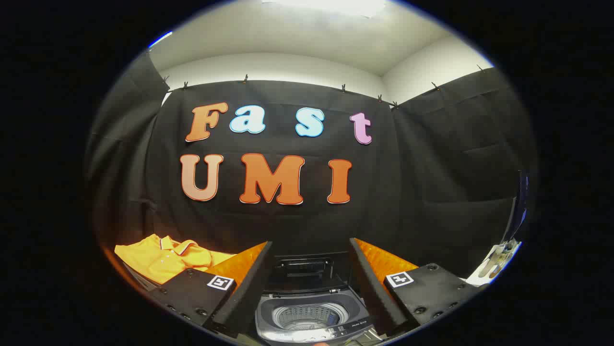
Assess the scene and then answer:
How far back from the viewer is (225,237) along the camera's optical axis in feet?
2.900

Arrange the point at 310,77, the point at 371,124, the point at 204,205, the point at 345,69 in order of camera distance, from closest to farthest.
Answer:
the point at 204,205 < the point at 371,124 < the point at 310,77 < the point at 345,69

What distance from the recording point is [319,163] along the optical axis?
112.0 centimetres

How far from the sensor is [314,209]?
106.2 centimetres

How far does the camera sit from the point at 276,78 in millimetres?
1399

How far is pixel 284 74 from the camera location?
144.0 cm

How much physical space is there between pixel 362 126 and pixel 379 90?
4.270 feet

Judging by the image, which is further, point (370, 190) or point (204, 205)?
point (370, 190)

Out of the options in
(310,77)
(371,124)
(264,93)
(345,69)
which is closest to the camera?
(264,93)

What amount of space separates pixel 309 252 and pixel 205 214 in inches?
31.08

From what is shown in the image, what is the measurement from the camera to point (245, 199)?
953 millimetres

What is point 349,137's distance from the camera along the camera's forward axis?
1.237 meters

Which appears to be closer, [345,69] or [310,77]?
[310,77]

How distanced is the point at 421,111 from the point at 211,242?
2.320 metres

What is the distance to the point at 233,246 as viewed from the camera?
0.887 m

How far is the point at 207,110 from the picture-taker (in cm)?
95.8

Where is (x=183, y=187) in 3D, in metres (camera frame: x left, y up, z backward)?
(0.912, -0.064, -0.842)

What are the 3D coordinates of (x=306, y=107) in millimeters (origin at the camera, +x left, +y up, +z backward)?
(39, 680, -1175)

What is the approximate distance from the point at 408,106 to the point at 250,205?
6.391 ft

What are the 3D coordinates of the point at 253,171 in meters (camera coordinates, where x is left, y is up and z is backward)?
(0.385, 0.057, -0.989)

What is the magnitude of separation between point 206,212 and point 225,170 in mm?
359

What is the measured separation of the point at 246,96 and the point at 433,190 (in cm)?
183.3

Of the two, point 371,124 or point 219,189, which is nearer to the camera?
point 219,189
